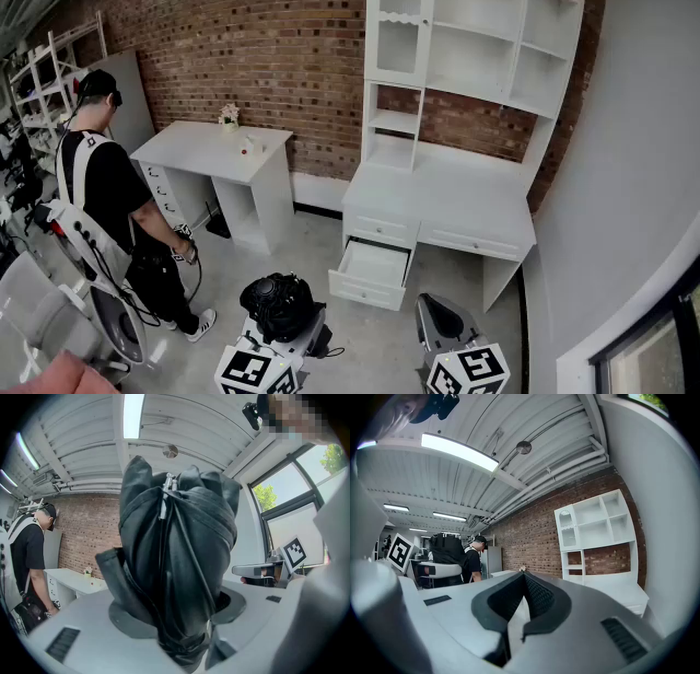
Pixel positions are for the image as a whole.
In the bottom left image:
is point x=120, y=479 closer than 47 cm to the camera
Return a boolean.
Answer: false
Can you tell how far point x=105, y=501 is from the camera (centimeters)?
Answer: I'd estimate 141.8 cm.
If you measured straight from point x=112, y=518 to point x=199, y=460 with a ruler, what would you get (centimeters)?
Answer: I'd say 200.6 cm.
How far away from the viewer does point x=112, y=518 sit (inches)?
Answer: 55.3 in, roughly.
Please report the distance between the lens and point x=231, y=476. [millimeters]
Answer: Point x=231, y=476 sits about 1166 mm away.
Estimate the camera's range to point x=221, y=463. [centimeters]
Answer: About 116.1 cm.
